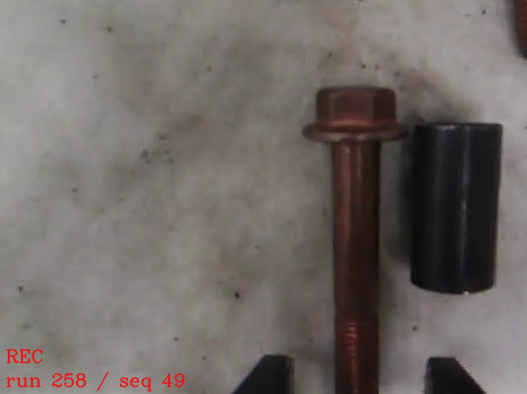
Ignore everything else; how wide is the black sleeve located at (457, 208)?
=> 1.7 cm wide.
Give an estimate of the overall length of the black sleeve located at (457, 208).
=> Best guess, 3.4 cm.
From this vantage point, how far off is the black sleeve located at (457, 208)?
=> About 11.2 cm.
